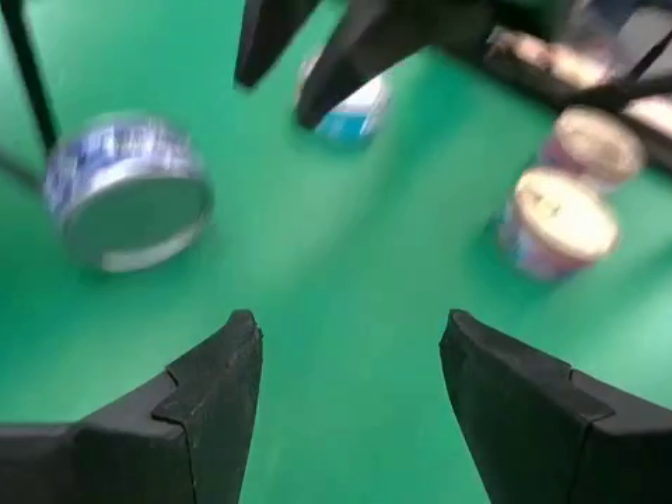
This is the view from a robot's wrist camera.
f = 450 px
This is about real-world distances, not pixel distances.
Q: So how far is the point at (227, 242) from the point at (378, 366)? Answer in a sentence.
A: Measured in 3D, the distance from the point at (227, 242) to the point at (378, 366) is 129 millimeters.
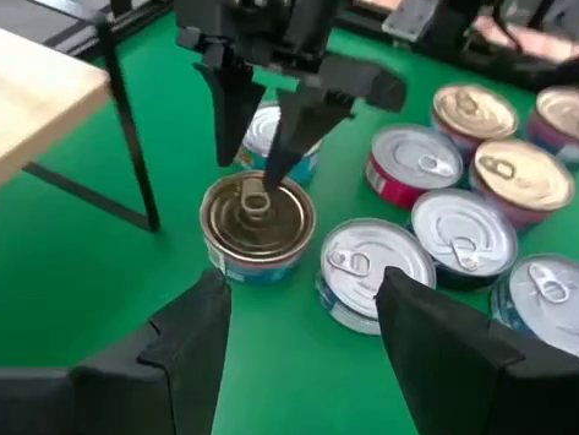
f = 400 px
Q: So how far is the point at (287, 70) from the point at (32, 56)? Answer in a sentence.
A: Measured in 3D, the distance from the point at (287, 70) to the point at (32, 56) is 150 millimeters.
